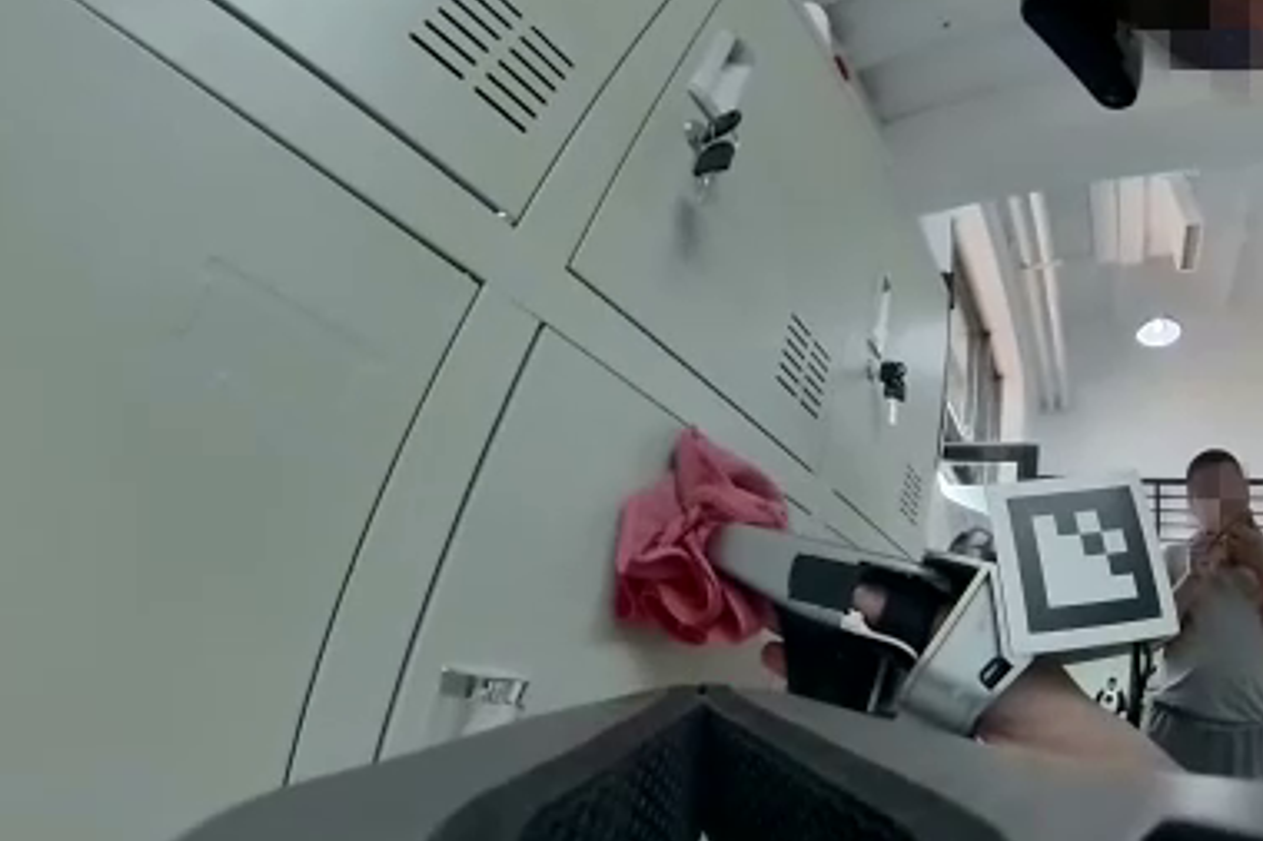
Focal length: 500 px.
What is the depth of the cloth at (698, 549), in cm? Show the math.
True size ≈ 10.4 cm
Edge pixels: (686, 644), (712, 443)
Size in the image = √((712 - 686)² + (644 - 443)²) = 203 px
Distance from the camera = focal length × true size / size in the image = 500 × 10.4 / 203 = 25.6 cm
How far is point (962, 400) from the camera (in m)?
4.072
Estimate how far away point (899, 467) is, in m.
0.550
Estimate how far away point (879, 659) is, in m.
0.205
